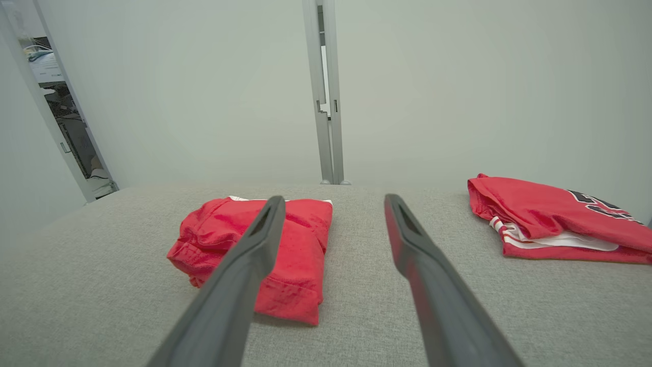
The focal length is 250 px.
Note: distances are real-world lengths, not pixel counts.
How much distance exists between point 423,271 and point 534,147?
0.820m

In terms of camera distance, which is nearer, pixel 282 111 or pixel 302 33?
pixel 302 33

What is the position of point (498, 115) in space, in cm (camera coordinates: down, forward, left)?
(-17.7, 66.3, -46.3)

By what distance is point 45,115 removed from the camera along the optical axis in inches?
30.11

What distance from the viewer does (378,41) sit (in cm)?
65.8

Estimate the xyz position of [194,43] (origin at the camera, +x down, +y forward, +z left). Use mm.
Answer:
(-434, 771, 408)

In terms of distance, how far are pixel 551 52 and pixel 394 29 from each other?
14.88 inches

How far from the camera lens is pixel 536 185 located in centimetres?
39.8

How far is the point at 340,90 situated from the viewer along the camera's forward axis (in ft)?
2.411

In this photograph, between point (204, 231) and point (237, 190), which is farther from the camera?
point (237, 190)

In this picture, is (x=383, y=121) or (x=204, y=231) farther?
(x=383, y=121)

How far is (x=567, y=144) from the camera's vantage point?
650mm

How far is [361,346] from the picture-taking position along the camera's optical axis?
221 millimetres

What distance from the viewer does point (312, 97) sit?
763 millimetres

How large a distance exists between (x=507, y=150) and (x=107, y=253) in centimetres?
92.0

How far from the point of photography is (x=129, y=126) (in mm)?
979

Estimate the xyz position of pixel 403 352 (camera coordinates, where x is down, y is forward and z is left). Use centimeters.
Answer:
(14.6, 21.3, -6.7)

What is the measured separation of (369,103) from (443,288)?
0.719 meters

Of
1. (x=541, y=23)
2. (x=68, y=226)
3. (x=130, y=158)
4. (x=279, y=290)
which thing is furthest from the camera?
(x=130, y=158)

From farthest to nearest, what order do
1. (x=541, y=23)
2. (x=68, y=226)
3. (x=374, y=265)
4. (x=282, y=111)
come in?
1. (x=282, y=111)
2. (x=541, y=23)
3. (x=68, y=226)
4. (x=374, y=265)

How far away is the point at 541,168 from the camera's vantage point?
2.266 feet

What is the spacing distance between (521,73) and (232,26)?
791 mm

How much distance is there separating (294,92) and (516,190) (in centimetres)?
62.2
